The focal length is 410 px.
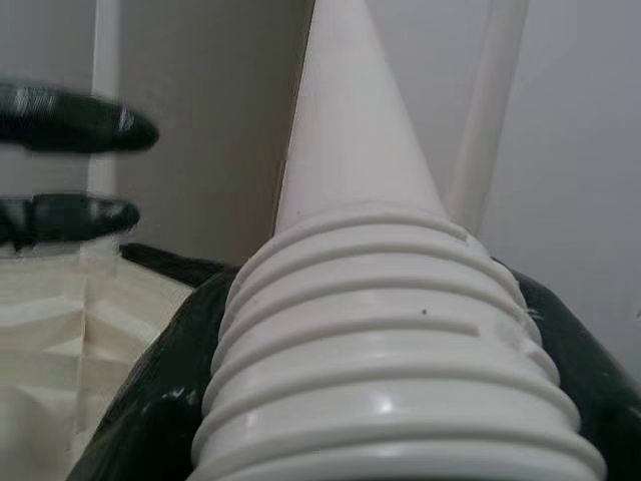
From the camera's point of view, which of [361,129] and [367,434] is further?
[361,129]

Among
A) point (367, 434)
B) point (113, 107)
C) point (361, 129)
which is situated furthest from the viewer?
point (113, 107)

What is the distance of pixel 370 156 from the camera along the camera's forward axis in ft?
0.224

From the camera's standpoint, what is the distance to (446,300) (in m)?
0.060

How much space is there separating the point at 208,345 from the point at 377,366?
0.094ft

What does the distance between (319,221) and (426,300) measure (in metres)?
0.020

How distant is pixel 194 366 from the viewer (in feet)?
0.211

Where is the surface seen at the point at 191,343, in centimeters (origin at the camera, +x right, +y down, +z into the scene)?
(-2.1, 1.8, 6.6)

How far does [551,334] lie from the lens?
68mm

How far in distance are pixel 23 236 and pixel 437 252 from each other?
0.515 feet

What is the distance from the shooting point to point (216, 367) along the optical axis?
64 millimetres

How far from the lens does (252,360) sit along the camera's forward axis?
62mm

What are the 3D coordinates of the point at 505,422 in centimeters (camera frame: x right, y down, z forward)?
(2.4, 2.4, 5.2)

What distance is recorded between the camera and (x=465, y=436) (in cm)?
5.1

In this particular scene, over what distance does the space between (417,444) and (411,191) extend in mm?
38

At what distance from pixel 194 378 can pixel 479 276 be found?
0.156 ft

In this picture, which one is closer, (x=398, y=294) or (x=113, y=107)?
(x=398, y=294)

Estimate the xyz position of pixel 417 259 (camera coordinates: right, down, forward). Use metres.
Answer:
(0.014, 0.003, 0.060)

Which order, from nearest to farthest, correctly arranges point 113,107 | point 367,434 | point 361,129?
1. point 367,434
2. point 361,129
3. point 113,107

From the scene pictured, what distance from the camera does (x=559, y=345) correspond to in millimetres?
67

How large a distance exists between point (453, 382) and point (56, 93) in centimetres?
14.4

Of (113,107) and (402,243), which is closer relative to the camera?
(402,243)

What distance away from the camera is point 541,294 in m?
0.073
